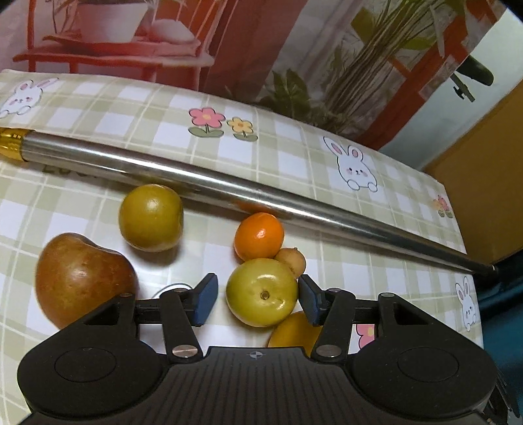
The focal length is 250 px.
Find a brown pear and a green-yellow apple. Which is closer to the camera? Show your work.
Brown pear: at (78, 275), depth ≈ 9.0 cm
Green-yellow apple: at (262, 286), depth ≈ 14.2 cm
Comparison: 9.0 < 14.2
Closer: brown pear
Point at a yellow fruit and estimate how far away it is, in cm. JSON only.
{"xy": [151, 211], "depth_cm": 13.6}
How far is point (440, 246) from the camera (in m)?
0.266
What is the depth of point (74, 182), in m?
0.160
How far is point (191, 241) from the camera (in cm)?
18.0
